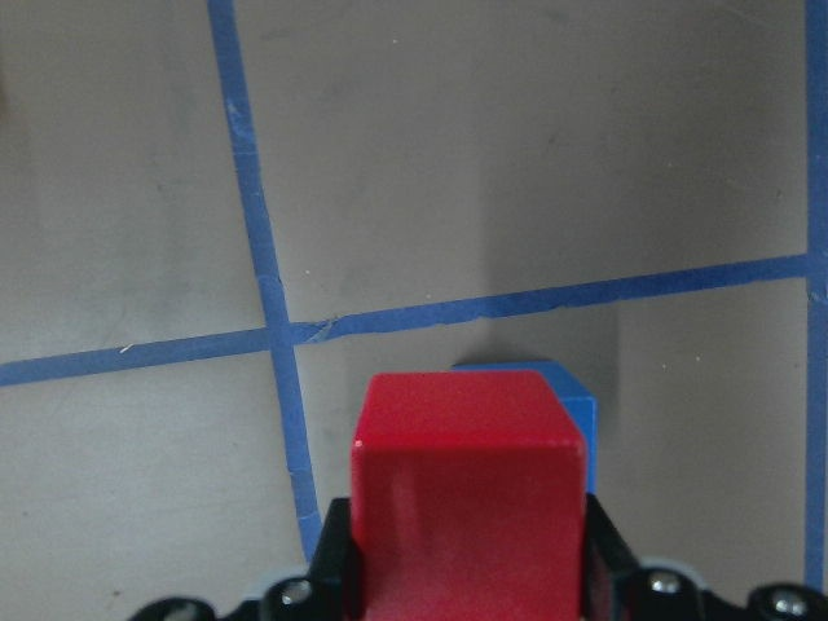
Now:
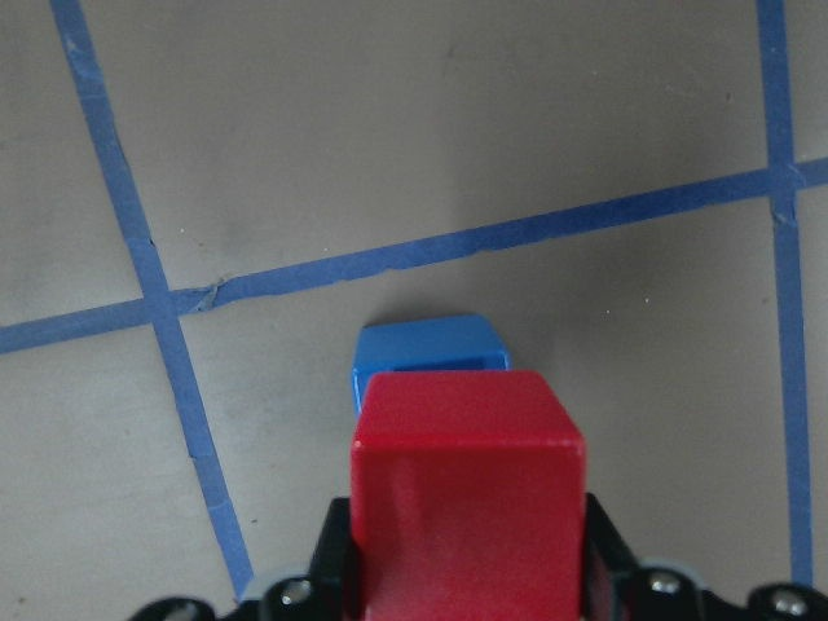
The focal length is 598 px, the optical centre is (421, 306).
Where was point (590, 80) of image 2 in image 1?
[665, 171]
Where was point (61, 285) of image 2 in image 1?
[195, 311]
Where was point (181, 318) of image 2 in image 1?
[296, 348]
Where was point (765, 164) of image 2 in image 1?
[804, 251]
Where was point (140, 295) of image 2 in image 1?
[263, 325]
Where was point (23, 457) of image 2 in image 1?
[138, 461]
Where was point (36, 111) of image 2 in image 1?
[194, 161]
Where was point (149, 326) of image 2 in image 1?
[267, 352]
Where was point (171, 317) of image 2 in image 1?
[288, 346]
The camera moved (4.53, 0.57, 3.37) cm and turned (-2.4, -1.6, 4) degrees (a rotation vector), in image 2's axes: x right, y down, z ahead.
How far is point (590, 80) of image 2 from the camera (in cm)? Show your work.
Match in image 1: (665, 171)
Lens distortion: small
Corrected for the turn = (665, 171) rotated by (2.4, 1.6, -4) degrees = (676, 125)
Shift in x = 676 - 590 = 86 px
Pixels from centre = 676 - 421 = 255 px
Depth = (focal length * move right - pixels from centre * move ahead) / shift = (598 * 4.53 - 255 * 3.37) / 86 = (2708.94 - 859.35) / 86 = 1849.59 / 86 = 21.5 cm
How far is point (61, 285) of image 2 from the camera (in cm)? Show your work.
Match in image 1: (195, 311)
Lens distortion: small
Corrected for the turn = (195, 311) rotated by (2.4, 1.6, -4) degrees = (214, 301)
Shift in x = 214 - 61 = 153 px
Pixels from centre = 214 - 421 = -207 px
Depth = (focal length * move right - pixels from centre * move ahead) / shift = (598 * 4.53 - (-207) * 3.37) / 153 = (2708.94 - (-697.59)) / 153 = 3406.53 / 153 = 22.3 cm
